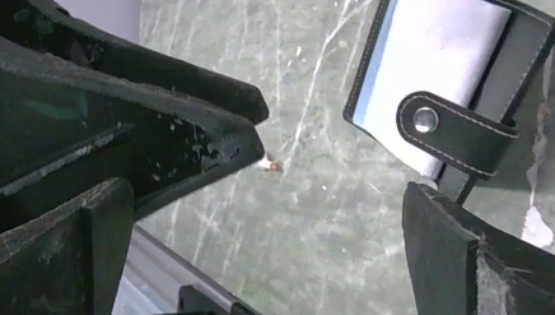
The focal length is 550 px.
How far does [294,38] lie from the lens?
0.410 meters

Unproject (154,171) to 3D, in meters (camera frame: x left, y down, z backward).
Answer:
(0.034, 0.004, -0.155)

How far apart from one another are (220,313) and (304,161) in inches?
6.92

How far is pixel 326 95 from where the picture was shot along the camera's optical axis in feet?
1.253

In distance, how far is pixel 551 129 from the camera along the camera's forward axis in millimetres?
253

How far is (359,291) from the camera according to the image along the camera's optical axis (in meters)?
0.360

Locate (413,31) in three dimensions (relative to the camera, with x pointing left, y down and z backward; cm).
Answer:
(-7.5, -7.0, -30.2)

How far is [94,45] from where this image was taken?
189mm

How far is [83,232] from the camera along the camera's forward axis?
11.6 cm

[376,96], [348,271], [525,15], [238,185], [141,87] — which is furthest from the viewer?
[238,185]

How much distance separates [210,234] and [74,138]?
0.374 meters

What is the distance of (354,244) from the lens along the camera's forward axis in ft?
1.188

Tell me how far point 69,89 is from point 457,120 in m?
0.134

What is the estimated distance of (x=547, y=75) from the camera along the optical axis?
0.829ft

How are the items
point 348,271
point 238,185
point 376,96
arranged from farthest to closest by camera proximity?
point 238,185
point 348,271
point 376,96

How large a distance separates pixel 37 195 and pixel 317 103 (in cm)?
25.9

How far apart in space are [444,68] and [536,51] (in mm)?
49

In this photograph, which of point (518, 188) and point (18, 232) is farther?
point (518, 188)

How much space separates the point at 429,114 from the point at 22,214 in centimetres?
14.2

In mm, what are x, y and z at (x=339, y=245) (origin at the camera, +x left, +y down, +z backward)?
(-42, 59, -374)

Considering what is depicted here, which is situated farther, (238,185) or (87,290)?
(238,185)

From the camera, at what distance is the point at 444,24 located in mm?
283

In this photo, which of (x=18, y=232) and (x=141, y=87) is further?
(x=141, y=87)
